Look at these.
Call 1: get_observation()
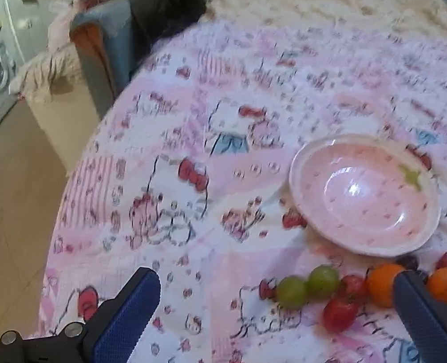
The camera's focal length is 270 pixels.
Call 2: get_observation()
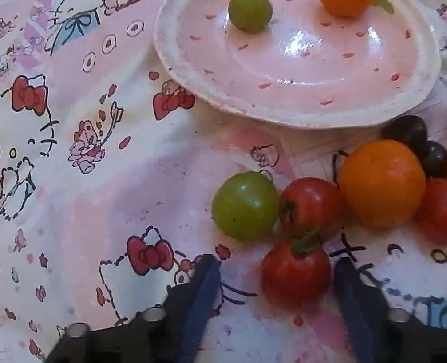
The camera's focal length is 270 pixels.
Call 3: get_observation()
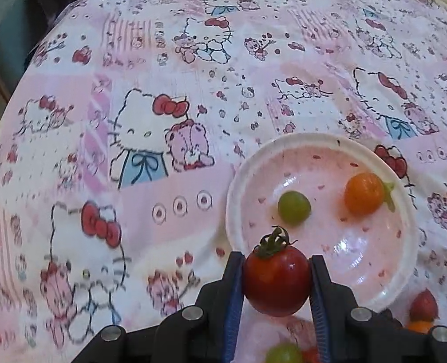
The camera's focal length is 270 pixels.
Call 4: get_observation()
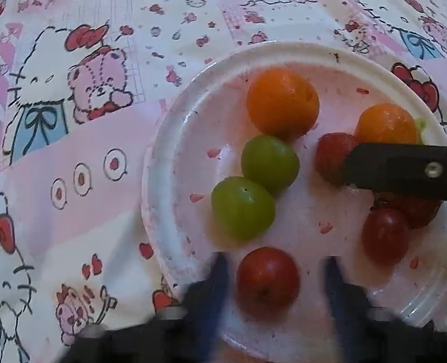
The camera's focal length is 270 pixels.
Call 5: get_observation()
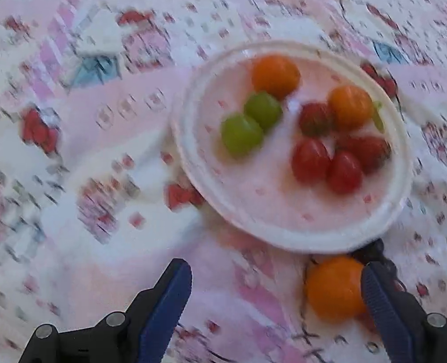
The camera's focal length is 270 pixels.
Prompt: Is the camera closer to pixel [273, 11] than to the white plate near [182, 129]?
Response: no

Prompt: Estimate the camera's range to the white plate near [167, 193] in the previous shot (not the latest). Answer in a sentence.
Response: The range from the camera to the white plate near [167, 193] in the previous shot (not the latest) is 5.3 inches.

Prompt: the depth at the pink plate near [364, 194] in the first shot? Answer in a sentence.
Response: The distance from the camera to the pink plate near [364, 194] in the first shot comes out to 12.4 inches.

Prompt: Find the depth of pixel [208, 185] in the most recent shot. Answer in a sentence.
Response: The estimated depth of pixel [208, 185] in the most recent shot from the camera is 6.8 inches.

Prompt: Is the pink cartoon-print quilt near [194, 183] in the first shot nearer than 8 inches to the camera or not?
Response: no

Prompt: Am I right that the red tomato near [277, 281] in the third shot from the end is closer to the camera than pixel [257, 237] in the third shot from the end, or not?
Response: yes

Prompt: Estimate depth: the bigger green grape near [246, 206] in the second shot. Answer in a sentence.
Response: Looking through the camera, the bigger green grape near [246, 206] in the second shot is about 4.4 inches away.

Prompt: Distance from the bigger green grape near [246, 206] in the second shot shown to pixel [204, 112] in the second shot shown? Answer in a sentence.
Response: A string stretched from pixel [204, 112] in the second shot shown to the bigger green grape near [246, 206] in the second shot shown would measure 2.4 inches.

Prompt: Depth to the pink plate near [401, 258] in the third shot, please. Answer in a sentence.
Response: Along the camera's viewing axis, the pink plate near [401, 258] in the third shot is 8.6 inches out.

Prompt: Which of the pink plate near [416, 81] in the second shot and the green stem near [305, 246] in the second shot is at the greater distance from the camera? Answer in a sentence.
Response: Checking the pink plate near [416, 81] in the second shot against the green stem near [305, 246] in the second shot, the farther from the camera turns out to be the pink plate.

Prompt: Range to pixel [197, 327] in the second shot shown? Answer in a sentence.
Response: The estimated depth of pixel [197, 327] in the second shot shown from the camera is 3.3 inches.

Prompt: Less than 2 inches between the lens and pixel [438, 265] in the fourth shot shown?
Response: no

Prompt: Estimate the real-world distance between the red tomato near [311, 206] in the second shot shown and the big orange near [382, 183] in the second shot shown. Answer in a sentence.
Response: distance from the red tomato near [311, 206] in the second shot shown to the big orange near [382, 183] in the second shot shown is roughly 1.3 inches

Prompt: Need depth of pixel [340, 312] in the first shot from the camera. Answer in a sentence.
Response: The picture puts pixel [340, 312] in the first shot at a depth of 7.8 inches.

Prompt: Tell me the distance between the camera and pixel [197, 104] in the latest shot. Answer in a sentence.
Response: Looking through the camera, pixel [197, 104] in the latest shot is about 8.1 inches away.

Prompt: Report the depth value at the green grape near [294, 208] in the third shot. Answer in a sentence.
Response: The green grape near [294, 208] in the third shot has a depth from the camera of 9.5 inches.

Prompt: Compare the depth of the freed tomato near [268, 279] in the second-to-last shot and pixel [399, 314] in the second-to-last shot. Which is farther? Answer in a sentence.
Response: Comparing the freed tomato near [268, 279] in the second-to-last shot with pixel [399, 314] in the second-to-last shot, the object at greater depth is pixel [399, 314] in the second-to-last shot.

